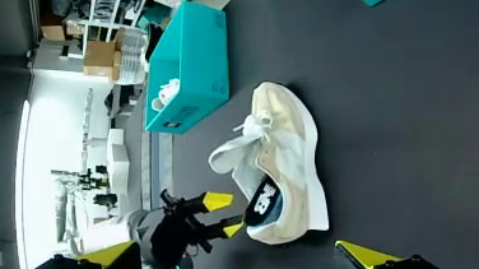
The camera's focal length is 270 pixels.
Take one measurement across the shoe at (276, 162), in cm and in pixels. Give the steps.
True size ≈ 16.2 cm
Opposite edges: (214, 171), (314, 158)
Size in the image = sqrt((314 - 214)^2 + (171 - 158)^2) = 101 px
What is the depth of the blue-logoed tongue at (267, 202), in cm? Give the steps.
True size ≈ 6.7 cm
Opposite edges: (256, 226), (276, 186)
Size in the image = sqrt((276 - 256)^2 + (226 - 186)^2) = 45 px
Depth = focal length * true size / size in the image = 270 * 6.7 / 45 = 40.2 cm
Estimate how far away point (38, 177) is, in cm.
376.1
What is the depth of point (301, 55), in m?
0.47
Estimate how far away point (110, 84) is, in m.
4.41
